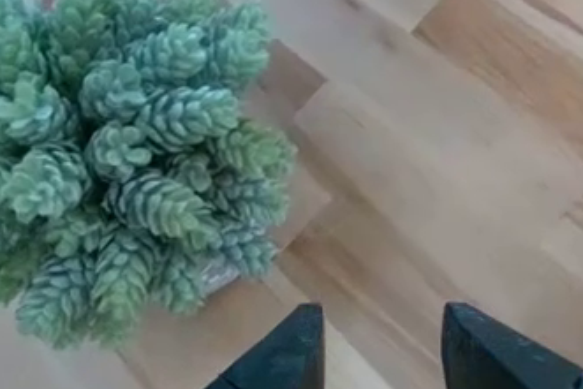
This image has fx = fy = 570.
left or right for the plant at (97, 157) Going by the photo, left.
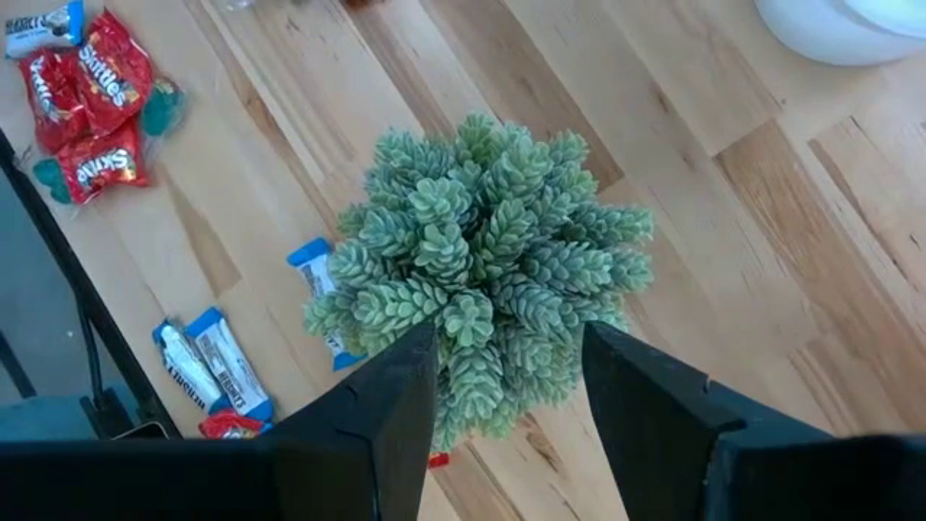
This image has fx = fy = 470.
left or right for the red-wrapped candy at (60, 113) Going by the photo, left.
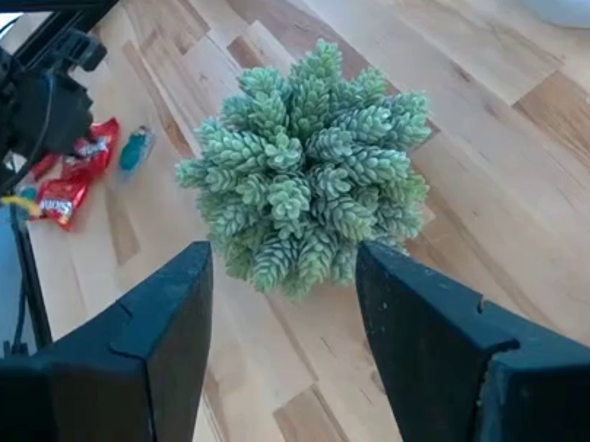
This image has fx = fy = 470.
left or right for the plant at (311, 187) Going by the photo, right.
